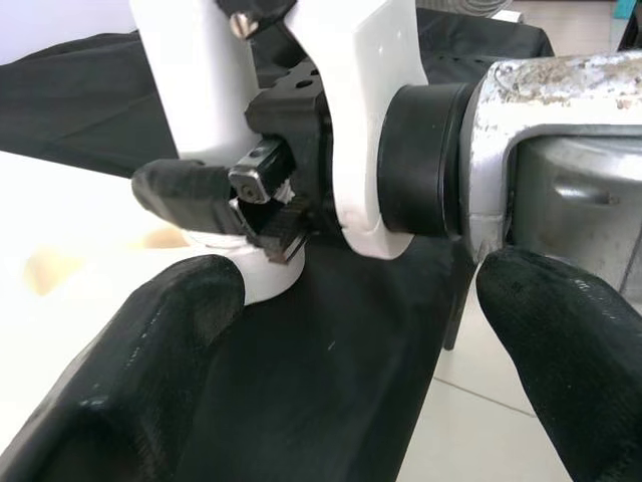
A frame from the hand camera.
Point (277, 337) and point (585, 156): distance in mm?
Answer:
141mm
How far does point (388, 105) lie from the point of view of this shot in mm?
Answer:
113mm
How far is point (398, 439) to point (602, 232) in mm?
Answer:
101mm
